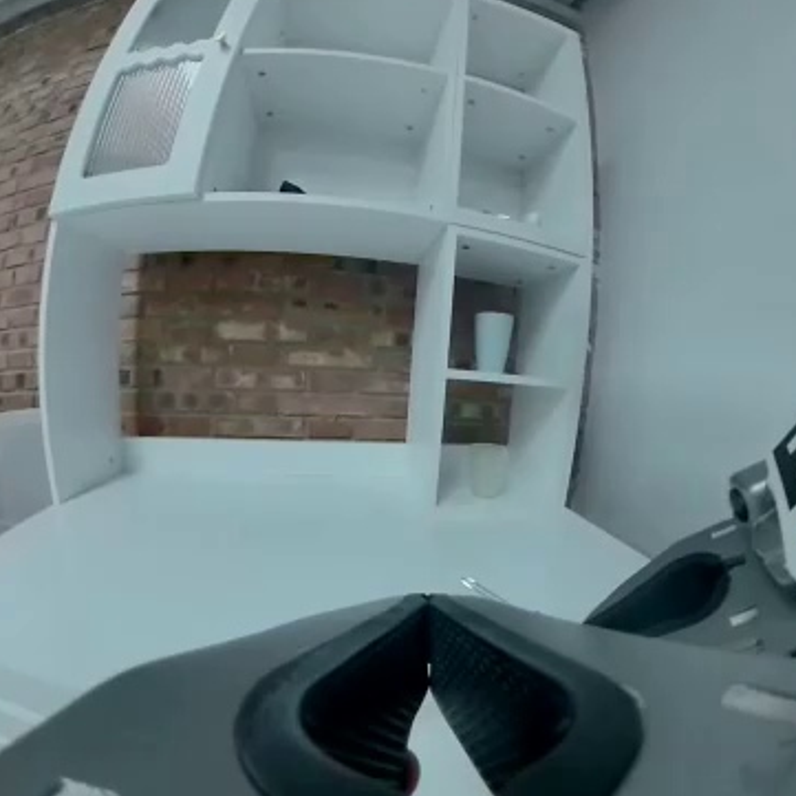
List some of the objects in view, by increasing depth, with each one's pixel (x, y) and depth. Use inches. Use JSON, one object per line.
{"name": "white cup", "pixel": [488, 464], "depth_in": 25.3}
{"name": "white cup", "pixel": [495, 331], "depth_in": 25.4}

